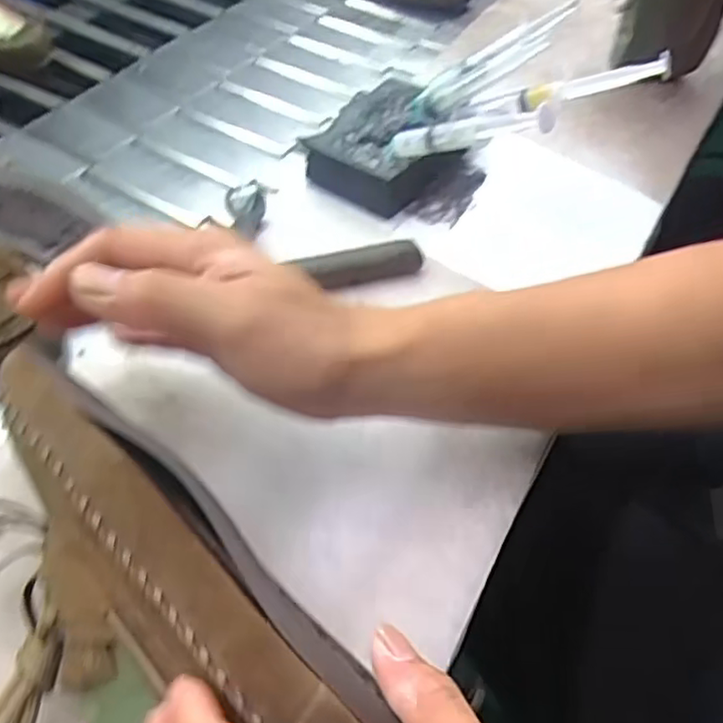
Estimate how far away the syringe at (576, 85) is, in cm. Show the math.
Edges: (458, 115), (670, 64)
Actual size ≈ 14.6 cm
Size in pixels = √((670 - 458)² + (115 - 64)²) = 218 px
Focal length ≈ 660 px
Depth = focal length · actual size / size in pixels = 660 · 14.6 / 218 = 44.2 cm
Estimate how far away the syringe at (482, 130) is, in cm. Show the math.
Edges: (388, 149), (556, 115)
Actual size ≈ 10.9 cm
Size in pixels = √((556 - 388)² + (149 - 115)²) = 171 px
Depth = focal length · actual size / size in pixels = 660 · 10.9 / 171 = 42.1 cm
